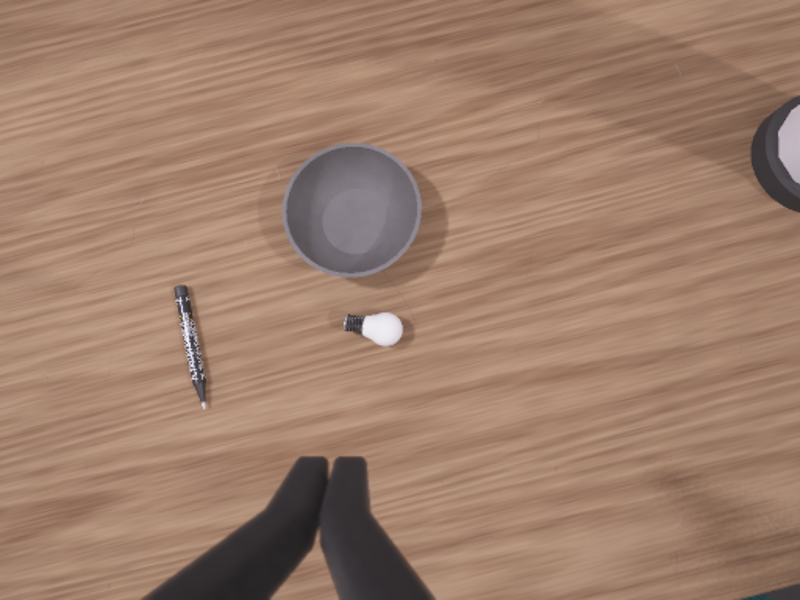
(1) Give me the in-plane correction for aiming the gripper at the spot at <450, 575>.
Solution: Right 5.2 centimetres, then down 17.8 centimetres.
(2) Check whether the bowl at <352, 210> sits less than 15 centimetres away from the jaw tips.
Solution: No.
(3) need to line up on the spot at <527, 210>, how much each way
Solution: Right 11.5 centimetres, then up 7.6 centimetres.
(4) How much lateral travel brings the tool tip in line with the pen?
Solution: Left 13.5 centimetres.
(5) If the end effector should aim straight at the spot at <327, 8>, what in-plane move is needed?
Solution: Left 4.2 centimetres, then up 24.2 centimetres.
